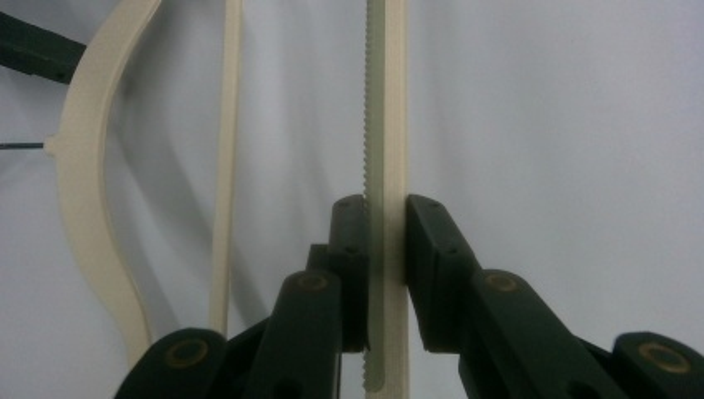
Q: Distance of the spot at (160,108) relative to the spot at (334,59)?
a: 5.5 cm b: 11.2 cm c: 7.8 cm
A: c
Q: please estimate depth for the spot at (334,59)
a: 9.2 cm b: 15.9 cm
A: b
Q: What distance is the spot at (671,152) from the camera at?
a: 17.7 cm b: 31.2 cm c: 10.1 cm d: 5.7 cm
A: a
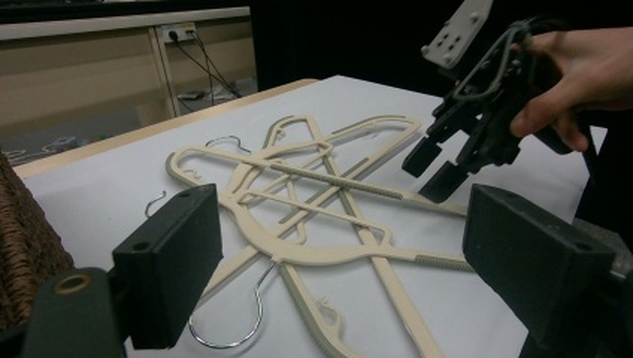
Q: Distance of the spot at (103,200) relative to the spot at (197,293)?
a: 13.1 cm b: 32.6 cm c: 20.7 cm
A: b
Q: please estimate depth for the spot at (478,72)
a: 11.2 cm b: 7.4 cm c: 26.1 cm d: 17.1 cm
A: c
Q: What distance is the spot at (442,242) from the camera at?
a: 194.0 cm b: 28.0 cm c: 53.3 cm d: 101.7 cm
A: b
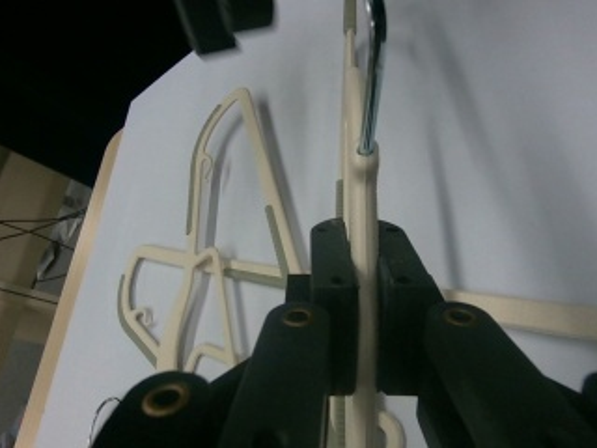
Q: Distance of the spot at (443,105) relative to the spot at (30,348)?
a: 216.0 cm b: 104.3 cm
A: a
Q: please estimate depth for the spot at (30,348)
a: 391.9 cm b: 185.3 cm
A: b
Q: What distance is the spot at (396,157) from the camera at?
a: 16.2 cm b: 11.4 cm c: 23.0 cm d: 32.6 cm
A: c
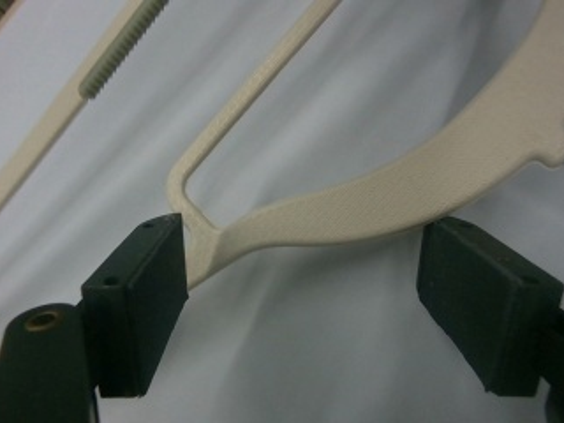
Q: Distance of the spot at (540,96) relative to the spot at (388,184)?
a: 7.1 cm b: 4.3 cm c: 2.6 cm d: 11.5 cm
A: b
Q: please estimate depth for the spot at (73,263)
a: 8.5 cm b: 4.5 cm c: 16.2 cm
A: c
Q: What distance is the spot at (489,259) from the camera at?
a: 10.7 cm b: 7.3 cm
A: b
